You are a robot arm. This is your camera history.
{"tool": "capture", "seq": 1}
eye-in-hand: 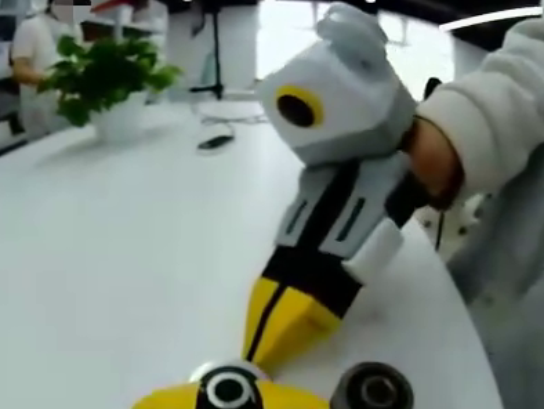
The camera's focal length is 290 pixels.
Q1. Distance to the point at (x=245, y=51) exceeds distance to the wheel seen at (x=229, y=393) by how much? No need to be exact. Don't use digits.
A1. four thousand four hundred eighty-six millimetres

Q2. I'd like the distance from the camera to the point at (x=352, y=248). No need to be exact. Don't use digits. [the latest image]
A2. one hundred thirty-one millimetres

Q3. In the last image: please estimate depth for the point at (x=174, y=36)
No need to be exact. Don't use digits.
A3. four thousand three hundred twenty-three millimetres

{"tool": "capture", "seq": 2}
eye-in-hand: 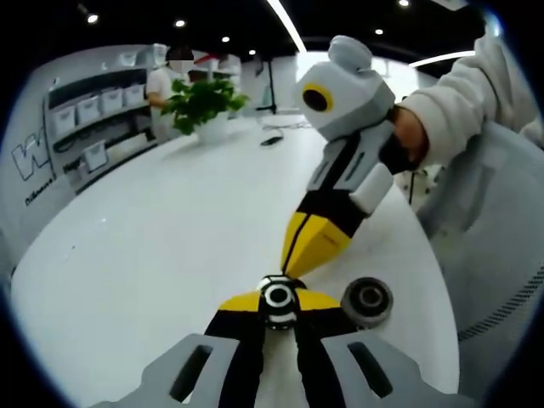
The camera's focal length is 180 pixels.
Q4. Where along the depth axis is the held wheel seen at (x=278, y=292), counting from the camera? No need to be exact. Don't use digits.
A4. one hundred twenty-five millimetres

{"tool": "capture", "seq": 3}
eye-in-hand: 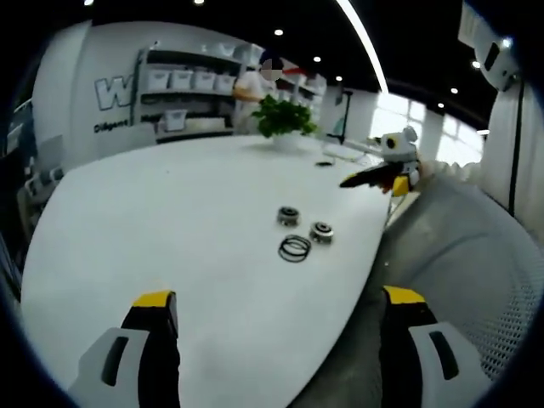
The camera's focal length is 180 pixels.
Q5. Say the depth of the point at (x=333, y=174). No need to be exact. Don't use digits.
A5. six hundred eighty-nine millimetres

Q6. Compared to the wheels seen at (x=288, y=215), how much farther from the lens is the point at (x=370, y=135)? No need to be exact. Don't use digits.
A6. three thousand nine hundred forty millimetres

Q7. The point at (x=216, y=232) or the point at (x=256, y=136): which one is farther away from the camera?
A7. the point at (x=256, y=136)

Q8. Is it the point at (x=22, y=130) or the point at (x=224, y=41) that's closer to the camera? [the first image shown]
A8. the point at (x=22, y=130)

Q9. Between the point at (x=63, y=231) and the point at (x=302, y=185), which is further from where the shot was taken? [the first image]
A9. the point at (x=63, y=231)

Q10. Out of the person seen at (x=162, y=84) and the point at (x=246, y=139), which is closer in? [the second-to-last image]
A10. the point at (x=246, y=139)

